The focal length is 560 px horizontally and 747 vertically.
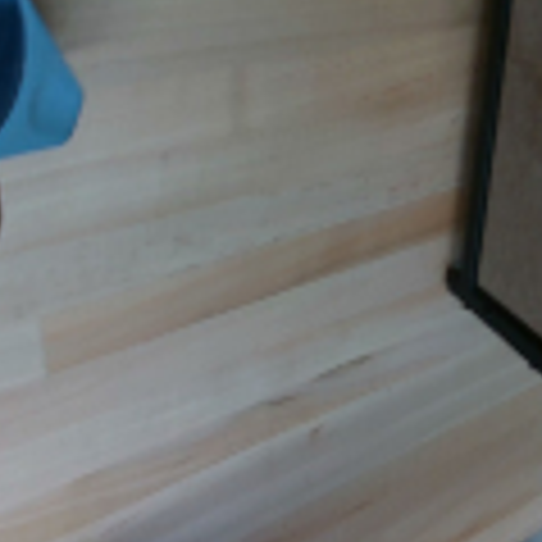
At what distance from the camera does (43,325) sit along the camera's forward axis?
1.282 feet

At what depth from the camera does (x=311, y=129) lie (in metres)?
0.441

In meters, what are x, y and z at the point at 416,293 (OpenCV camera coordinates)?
(0.141, 0.017, 0.546)

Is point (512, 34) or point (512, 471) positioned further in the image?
point (512, 471)

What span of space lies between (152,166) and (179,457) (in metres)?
0.188

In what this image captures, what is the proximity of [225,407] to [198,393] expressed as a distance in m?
0.029

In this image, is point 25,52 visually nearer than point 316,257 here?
Yes

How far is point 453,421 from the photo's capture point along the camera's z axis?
0.623 meters

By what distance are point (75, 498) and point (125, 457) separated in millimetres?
42

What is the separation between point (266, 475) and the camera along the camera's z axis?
52.2cm

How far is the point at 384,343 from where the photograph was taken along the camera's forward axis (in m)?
0.546

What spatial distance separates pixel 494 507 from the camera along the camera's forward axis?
0.701 m

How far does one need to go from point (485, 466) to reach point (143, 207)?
1.588ft

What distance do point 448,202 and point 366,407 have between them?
168mm

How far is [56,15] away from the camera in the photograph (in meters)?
0.344

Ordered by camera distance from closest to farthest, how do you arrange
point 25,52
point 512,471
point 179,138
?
point 25,52 → point 179,138 → point 512,471

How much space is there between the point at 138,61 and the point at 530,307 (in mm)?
341

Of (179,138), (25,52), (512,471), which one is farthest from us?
(512,471)

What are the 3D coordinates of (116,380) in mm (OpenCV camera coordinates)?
(-117, 62, 427)

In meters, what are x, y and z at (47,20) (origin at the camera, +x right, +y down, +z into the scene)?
(-0.134, -0.112, 0.340)

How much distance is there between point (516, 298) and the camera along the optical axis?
0.481 m

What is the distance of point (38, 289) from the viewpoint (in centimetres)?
38.3

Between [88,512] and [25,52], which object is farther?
[88,512]
